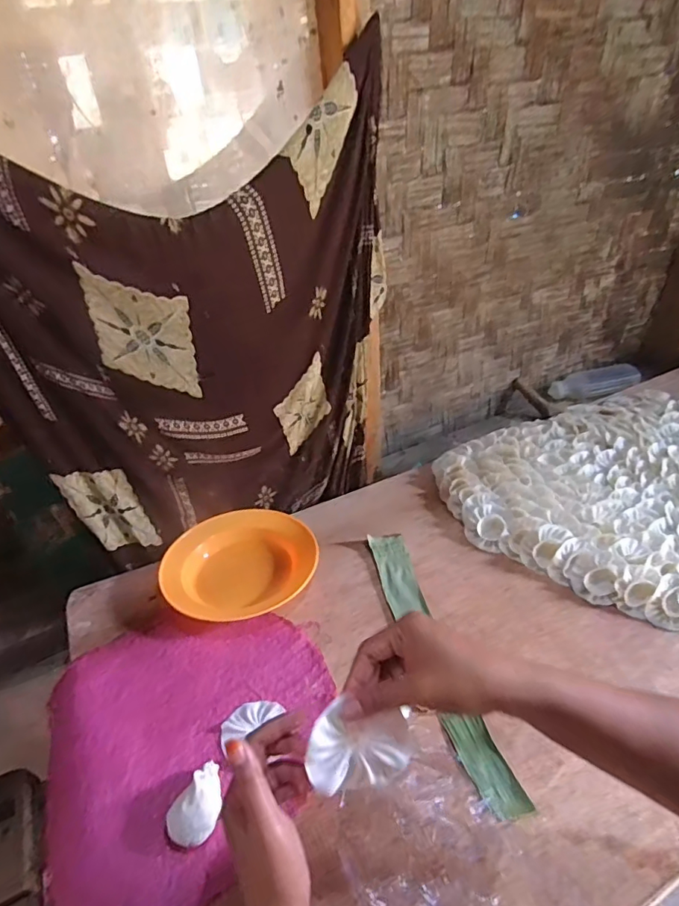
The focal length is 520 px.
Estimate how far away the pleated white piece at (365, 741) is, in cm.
37.6
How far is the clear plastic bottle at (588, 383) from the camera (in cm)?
124.4
